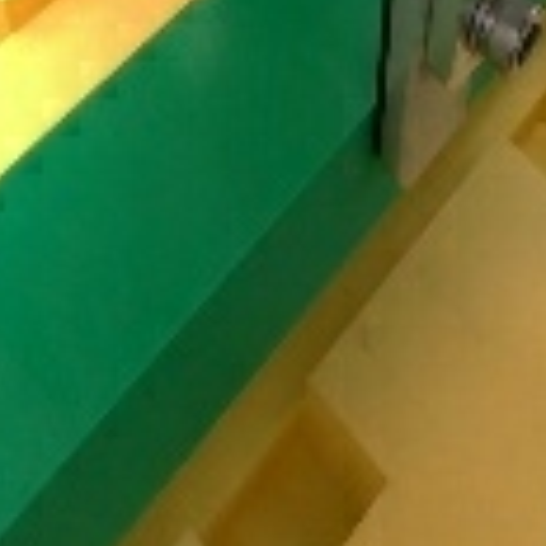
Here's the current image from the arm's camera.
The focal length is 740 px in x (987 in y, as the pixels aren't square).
From the camera's viewpoint, the farther of point x=449, y=40 and point x=463, y=256 is point x=463, y=256.
From the camera's viewpoint, the farther of point x=388, y=331 and point x=101, y=369 is point x=388, y=331.
From the camera's viewpoint, the farther of point x=181, y=524 and point x=63, y=491 is point x=181, y=524.
The depth of point x=101, y=96 is 12.7 cm.
